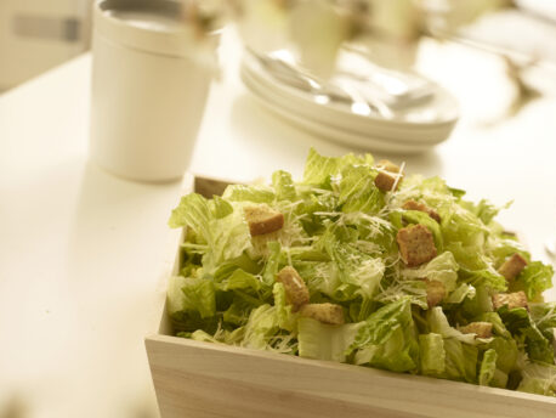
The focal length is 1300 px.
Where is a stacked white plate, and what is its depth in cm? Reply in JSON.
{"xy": [356, 116], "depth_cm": 116.9}
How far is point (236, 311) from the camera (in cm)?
78.6
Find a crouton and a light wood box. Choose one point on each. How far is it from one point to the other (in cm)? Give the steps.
Crouton: pixel (324, 312), depth ≈ 75.2 cm
Light wood box: pixel (361, 407), depth ≈ 74.8 cm
Offset in the image plane ≈ 5.8 cm
Depth offset = 75.2 - 74.8 = 0.4 cm
Straight-line distance = √(offset in the image plane² + depth offset²) = √(5.8² + 0.4²) = 5.8 cm
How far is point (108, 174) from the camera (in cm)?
106.2
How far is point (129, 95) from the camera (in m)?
1.007
